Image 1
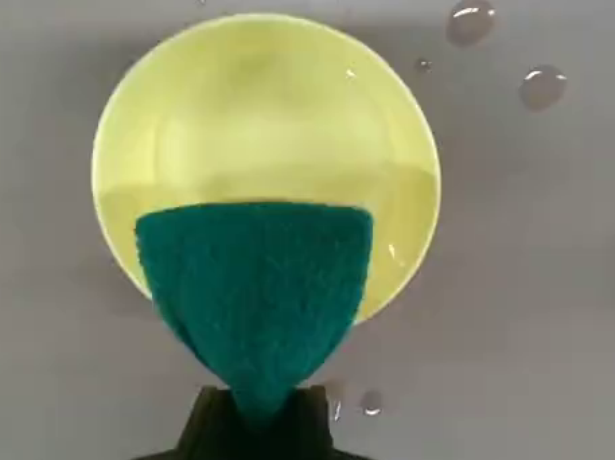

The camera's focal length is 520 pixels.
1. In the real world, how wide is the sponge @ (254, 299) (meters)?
0.049
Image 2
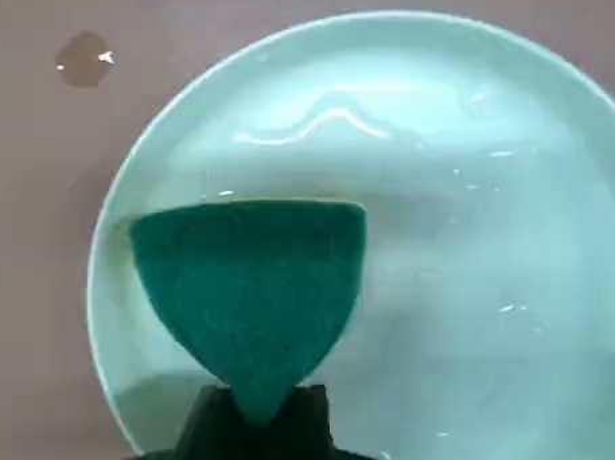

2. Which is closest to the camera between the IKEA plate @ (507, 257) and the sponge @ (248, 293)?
sponge
